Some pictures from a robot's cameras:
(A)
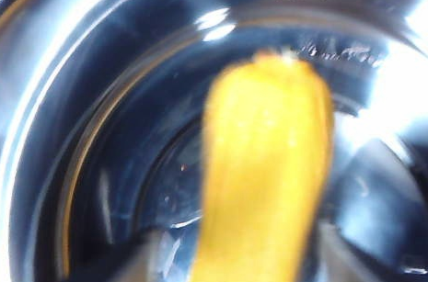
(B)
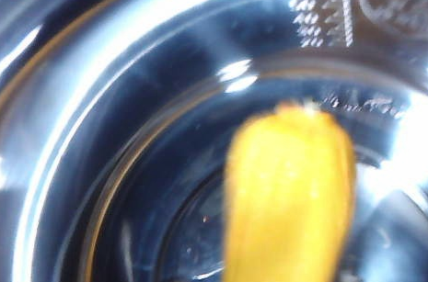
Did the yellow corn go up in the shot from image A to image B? No.
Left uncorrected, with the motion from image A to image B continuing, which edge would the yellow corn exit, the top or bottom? Bottom.
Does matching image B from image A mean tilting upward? Yes.
